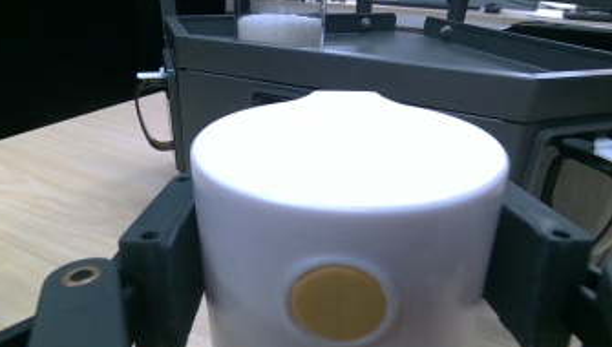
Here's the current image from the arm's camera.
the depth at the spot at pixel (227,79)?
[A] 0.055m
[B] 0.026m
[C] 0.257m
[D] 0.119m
C
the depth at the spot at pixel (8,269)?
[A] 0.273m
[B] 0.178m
A
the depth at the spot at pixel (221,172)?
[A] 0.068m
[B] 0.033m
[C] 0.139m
A
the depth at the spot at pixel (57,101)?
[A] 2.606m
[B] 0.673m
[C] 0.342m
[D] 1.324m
D
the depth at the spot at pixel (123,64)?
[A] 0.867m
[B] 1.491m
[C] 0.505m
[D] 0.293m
B
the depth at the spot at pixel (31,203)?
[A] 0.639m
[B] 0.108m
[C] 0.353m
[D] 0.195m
C
